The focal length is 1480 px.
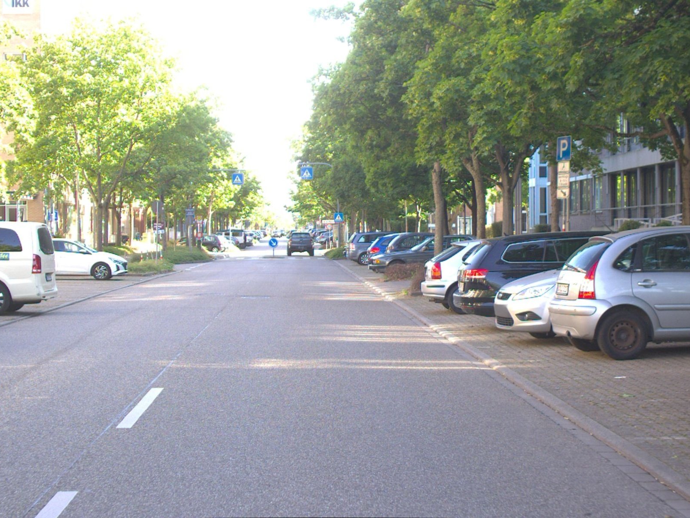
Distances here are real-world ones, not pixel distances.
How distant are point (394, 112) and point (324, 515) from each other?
33077 mm

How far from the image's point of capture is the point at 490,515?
8235 millimetres

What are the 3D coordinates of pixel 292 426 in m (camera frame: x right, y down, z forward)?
(-0.41, 1.31, 11.62)

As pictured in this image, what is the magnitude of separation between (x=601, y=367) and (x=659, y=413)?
416 cm

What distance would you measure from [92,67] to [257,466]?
49.5 m

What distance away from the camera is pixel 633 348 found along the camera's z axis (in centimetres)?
1716

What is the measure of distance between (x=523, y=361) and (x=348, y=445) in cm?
690

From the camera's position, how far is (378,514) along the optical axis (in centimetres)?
814

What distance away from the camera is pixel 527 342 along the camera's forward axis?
793 inches

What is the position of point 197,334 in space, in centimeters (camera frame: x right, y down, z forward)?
(-219, 111, 2193)

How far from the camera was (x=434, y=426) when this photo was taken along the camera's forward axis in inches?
464

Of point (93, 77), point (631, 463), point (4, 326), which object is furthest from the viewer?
point (93, 77)

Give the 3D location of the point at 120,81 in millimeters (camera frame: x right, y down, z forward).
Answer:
(-8578, -6727, 56228)

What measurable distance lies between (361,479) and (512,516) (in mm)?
1312

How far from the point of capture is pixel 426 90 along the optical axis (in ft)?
107

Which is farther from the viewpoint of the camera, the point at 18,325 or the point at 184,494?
the point at 18,325

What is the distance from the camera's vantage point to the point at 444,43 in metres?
35.1

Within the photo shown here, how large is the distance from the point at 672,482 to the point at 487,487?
47.9 inches

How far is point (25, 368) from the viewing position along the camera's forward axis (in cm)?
1704

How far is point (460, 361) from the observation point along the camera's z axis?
1757 centimetres

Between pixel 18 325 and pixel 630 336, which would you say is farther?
pixel 18 325

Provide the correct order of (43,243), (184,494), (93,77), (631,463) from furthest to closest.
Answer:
1. (93,77)
2. (43,243)
3. (631,463)
4. (184,494)
